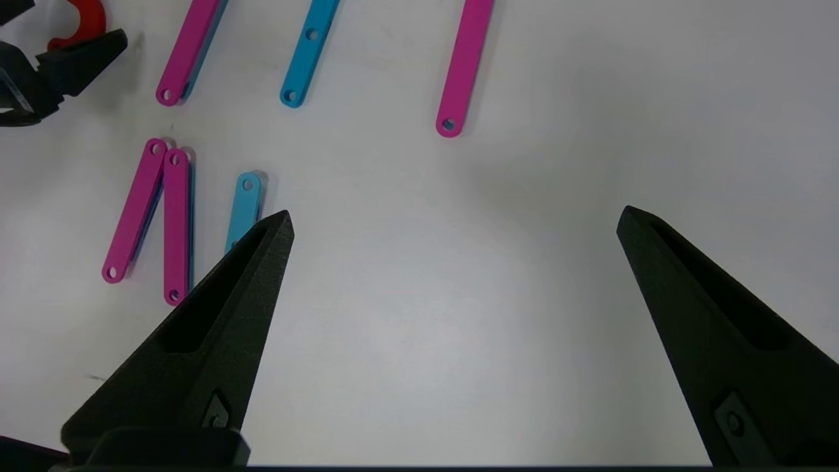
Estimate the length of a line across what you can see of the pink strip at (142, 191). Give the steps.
Real size ≈ 12.9 cm
Endpoints: (111, 282), (161, 140)
Size in the image = √((161 − 111)² + (282 − 140)²) = 151 px
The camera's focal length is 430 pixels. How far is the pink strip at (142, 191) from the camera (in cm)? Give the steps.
Distance = focal length × real size / size in the image = 430 × 12.9 / 151 = 36.7 cm
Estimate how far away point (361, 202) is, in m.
0.332
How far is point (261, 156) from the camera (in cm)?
34.6
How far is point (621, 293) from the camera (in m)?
0.302
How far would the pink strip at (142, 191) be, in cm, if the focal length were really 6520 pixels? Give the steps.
Distance = focal length × real size / size in the image = 6520 × 12.9 / 151 = 557.0 cm
